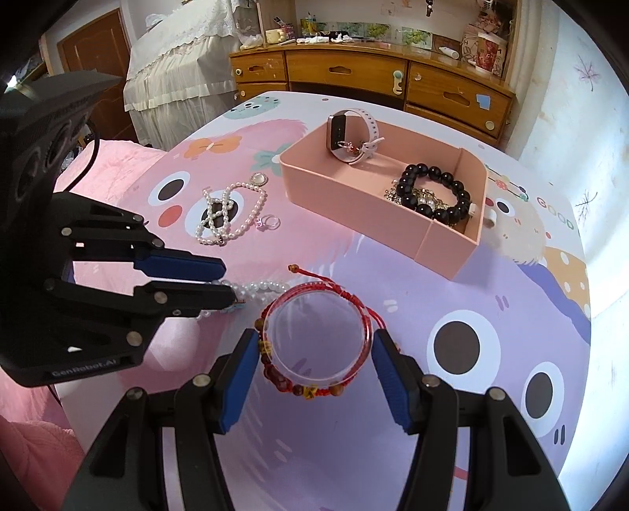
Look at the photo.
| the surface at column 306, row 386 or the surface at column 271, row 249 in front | the surface at column 306, row 386 |
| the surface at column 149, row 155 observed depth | 59.7 centimetres |
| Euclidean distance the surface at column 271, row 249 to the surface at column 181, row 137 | 165.3 centimetres |
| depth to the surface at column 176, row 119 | 114.0 centimetres |
